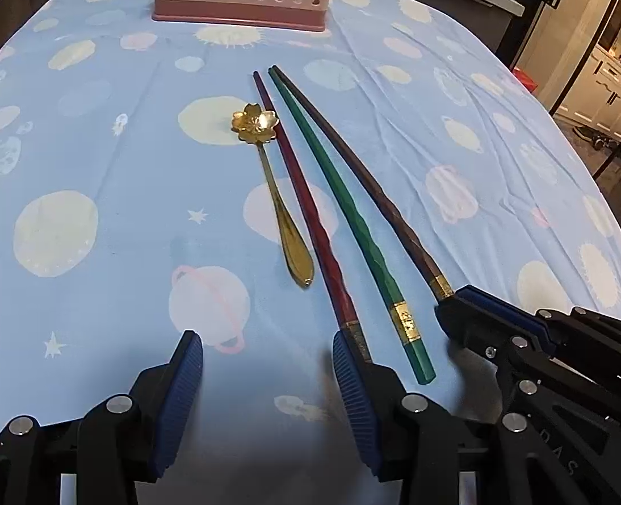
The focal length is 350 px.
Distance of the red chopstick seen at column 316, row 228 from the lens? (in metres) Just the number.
0.172
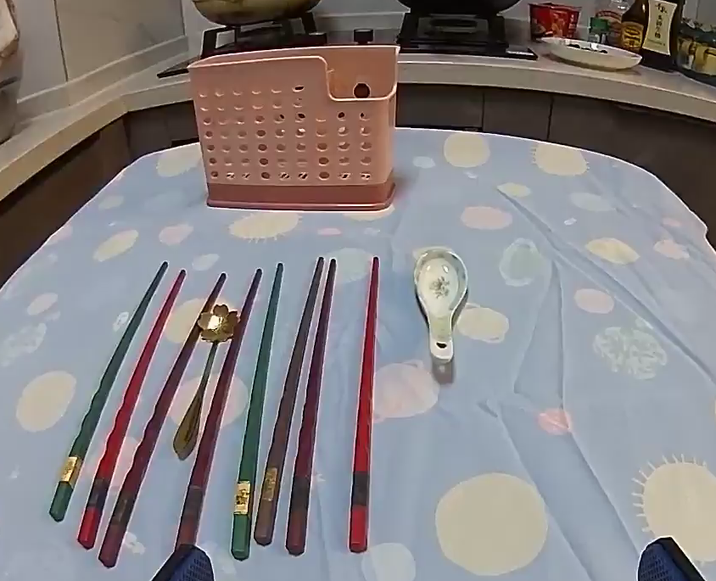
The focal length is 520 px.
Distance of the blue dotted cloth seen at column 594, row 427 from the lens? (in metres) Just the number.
0.254
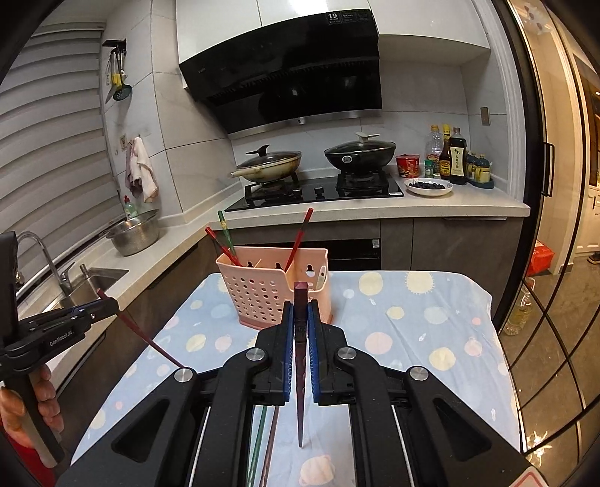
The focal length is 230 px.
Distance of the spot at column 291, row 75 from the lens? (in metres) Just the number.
0.843
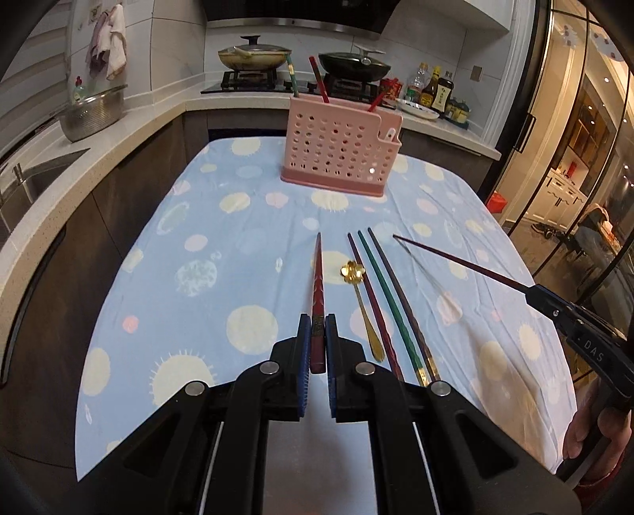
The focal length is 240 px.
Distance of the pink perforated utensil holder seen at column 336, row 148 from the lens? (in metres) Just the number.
0.350
